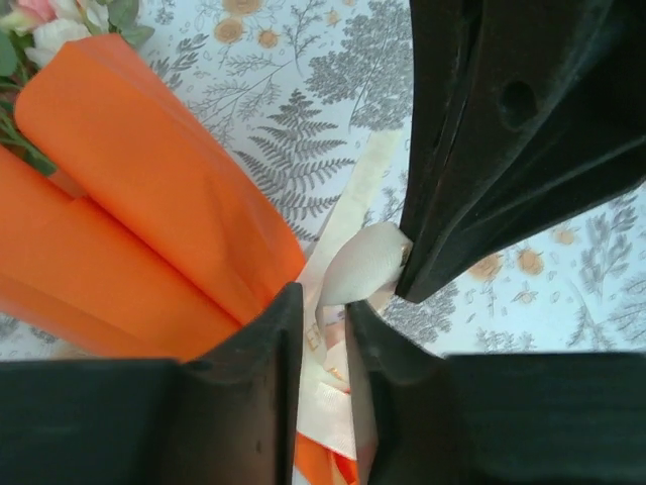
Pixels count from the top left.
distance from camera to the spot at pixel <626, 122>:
3.5in
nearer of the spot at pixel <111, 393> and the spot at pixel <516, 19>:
the spot at pixel <111, 393>
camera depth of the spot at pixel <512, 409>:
1.2in
